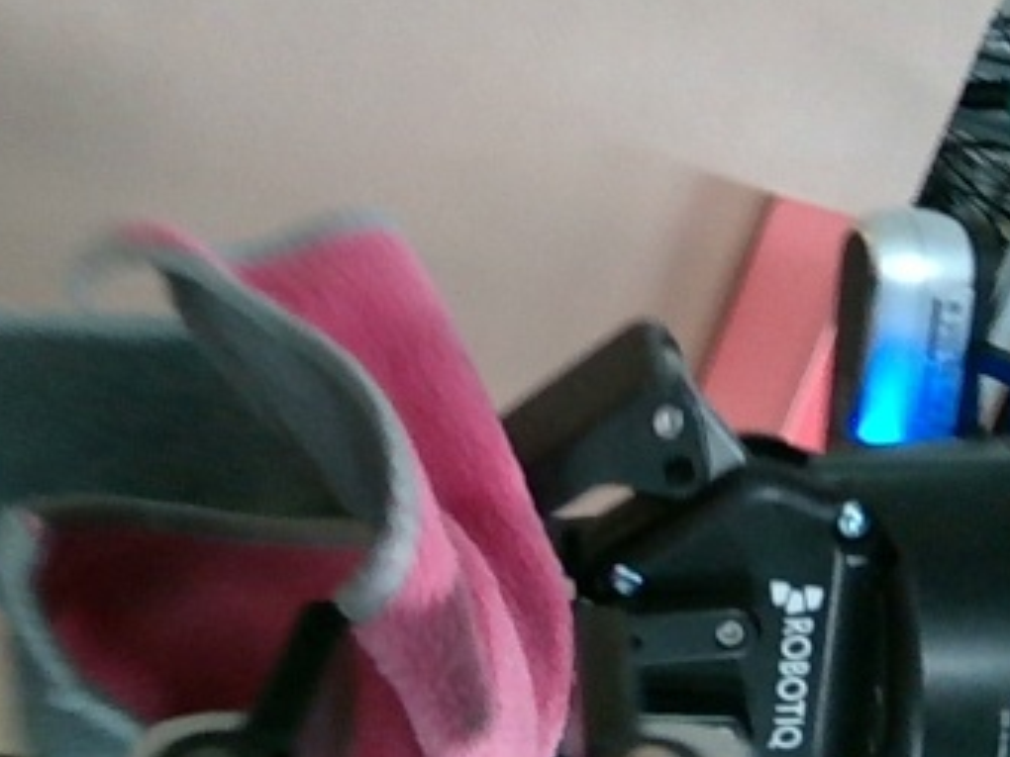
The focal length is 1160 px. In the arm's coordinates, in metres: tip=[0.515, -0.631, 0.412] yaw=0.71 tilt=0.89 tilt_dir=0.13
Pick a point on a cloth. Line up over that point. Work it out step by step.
Cloth: at (132, 482)
Where the gripper would land: (462, 715)
Gap right in the picture ≈ -0.019 m
Gap up in the picture ≈ 0.027 m
Picture right, in the arm's axes = (cos(yaw), sin(yaw)) = (cos(0.71), sin(0.71)) = (0.758, 0.652)
Picture up, in the arm's axes = (-sin(yaw), cos(yaw)) = (-0.652, 0.758)
Move = gap right * picture right + gap up * picture up = -0.019 * (0.758, 0.652) + 0.027 * (-0.652, 0.758) = (-0.032, 0.008) m
New position = tip + move = (0.515, -0.631) + (-0.032, 0.008) = (0.483, -0.623) m
Length of the move = sqrt((-0.032)^2 + 0.008^2) = 0.033 m
Lined up before moving (within 0.02 m)? 0.033 >= 0.02, so no
